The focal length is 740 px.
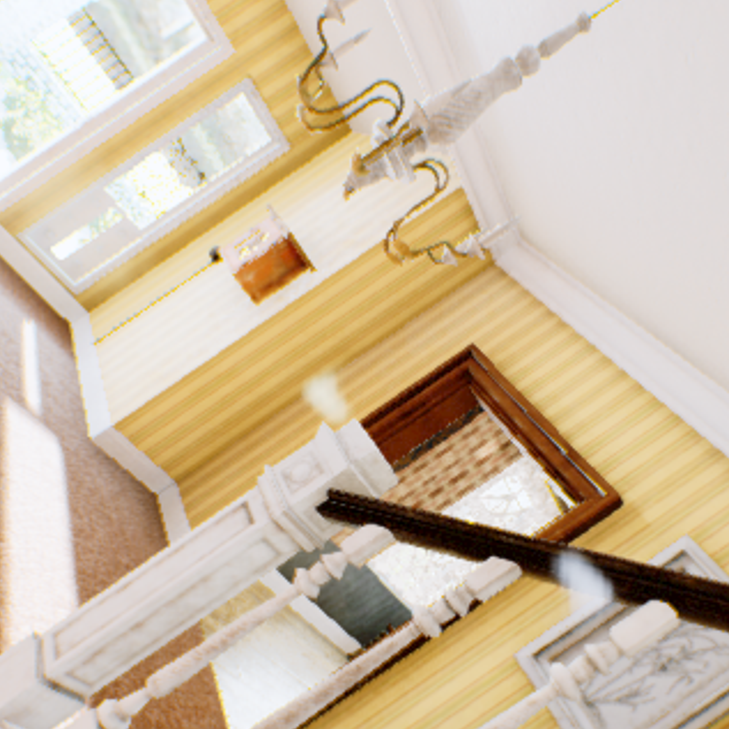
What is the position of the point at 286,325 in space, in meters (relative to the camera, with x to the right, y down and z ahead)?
(-0.51, -0.22, 5.17)

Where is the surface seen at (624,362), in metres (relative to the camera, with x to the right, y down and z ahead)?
(1.52, 0.00, 4.20)

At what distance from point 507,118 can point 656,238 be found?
1302 millimetres

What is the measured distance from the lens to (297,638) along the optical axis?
607 cm

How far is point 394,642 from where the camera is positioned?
1.74m

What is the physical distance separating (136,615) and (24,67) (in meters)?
17.0

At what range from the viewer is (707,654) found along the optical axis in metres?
2.86

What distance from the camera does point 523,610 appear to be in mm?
3434

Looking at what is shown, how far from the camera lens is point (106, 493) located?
4.67 m

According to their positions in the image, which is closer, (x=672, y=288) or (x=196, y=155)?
(x=672, y=288)

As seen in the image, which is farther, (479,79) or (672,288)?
(672,288)

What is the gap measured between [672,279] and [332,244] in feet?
8.35

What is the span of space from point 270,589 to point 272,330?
249cm

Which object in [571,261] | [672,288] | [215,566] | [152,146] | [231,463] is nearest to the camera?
[215,566]

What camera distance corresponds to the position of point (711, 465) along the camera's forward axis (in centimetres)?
351

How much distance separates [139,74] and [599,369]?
7289cm

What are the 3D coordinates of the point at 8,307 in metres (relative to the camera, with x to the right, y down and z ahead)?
(-2.40, -0.33, 5.41)

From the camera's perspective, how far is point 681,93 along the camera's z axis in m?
2.68

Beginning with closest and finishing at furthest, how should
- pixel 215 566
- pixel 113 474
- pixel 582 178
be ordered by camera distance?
pixel 215 566, pixel 582 178, pixel 113 474

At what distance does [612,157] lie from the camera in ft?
11.2

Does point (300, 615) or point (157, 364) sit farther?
point (300, 615)

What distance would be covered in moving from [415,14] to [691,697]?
3837mm

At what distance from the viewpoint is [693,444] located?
364 cm
